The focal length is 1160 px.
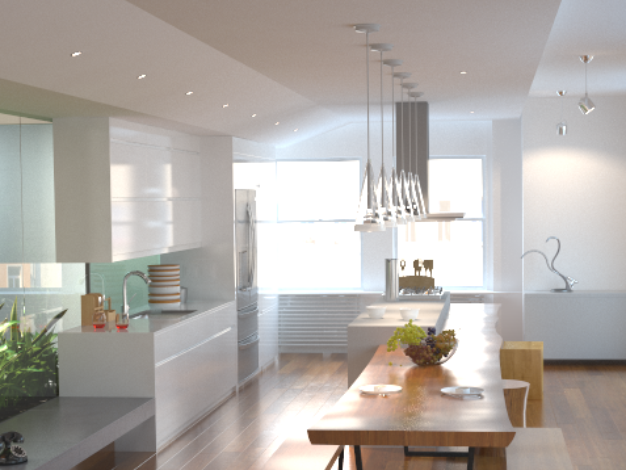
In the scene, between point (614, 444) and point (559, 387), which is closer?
point (614, 444)

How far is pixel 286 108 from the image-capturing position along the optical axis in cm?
975

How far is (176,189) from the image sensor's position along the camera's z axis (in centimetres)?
954

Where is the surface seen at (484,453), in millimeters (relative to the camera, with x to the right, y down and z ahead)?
(1127, 1433, 7573)

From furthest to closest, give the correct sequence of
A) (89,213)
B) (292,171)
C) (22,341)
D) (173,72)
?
1. (292,171)
2. (89,213)
3. (22,341)
4. (173,72)

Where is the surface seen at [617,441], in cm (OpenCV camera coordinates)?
(210, 143, 793)

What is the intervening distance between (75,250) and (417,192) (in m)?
2.75

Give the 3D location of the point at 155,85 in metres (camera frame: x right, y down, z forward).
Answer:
(-0.92, -0.87, 6.86)

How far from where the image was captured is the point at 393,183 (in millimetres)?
7027

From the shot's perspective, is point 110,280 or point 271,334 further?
point 271,334

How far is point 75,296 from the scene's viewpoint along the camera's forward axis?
8367 mm

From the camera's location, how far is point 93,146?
791cm

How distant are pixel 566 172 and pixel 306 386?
3601 mm

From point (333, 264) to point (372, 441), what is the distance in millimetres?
8000

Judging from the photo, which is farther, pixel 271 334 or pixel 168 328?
pixel 271 334

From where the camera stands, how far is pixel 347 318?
12728mm

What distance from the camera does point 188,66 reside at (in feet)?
21.8

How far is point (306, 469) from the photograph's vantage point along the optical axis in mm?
5636

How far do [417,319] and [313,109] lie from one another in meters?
2.87

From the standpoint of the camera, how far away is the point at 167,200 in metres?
9.34

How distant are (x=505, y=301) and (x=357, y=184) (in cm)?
208

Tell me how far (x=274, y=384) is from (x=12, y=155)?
4.19 metres

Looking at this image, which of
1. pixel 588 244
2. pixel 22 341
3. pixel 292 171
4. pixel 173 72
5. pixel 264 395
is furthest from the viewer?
pixel 292 171
